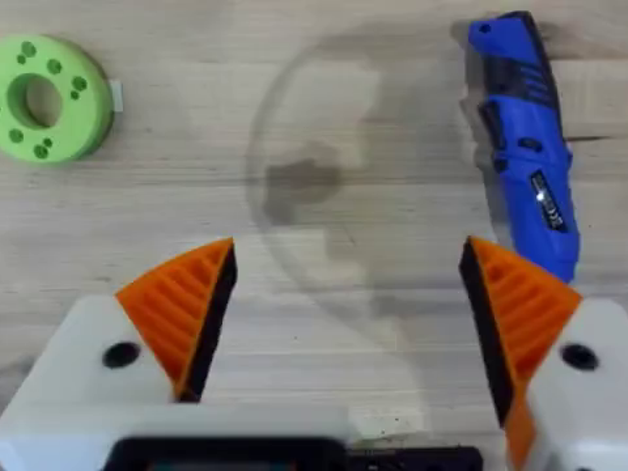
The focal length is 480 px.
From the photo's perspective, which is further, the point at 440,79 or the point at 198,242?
the point at 198,242

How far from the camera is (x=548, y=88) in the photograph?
316 mm

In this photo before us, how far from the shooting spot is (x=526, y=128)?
321 mm

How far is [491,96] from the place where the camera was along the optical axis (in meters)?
0.33

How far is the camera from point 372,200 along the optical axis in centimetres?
37.5

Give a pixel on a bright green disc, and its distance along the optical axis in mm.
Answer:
(39, 97), 360 mm

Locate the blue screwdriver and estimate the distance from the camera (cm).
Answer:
[522, 157], 32.5 cm

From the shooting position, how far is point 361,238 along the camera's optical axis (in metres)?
0.38

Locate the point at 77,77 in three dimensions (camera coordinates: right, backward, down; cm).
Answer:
(-16.3, -33.9, -11.0)

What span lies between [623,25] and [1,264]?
51.1 centimetres

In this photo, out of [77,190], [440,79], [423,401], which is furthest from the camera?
[423,401]

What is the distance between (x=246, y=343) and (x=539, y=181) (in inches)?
10.41

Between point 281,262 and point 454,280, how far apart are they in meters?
0.14

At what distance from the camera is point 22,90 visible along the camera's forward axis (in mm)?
355

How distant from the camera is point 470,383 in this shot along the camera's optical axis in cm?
41.7

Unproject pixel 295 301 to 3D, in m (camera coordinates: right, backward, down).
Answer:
(-0.015, -0.400, 0.055)

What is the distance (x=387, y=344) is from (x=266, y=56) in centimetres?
25.2

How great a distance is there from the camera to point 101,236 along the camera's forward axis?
0.39m

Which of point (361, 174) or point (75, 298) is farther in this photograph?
point (75, 298)
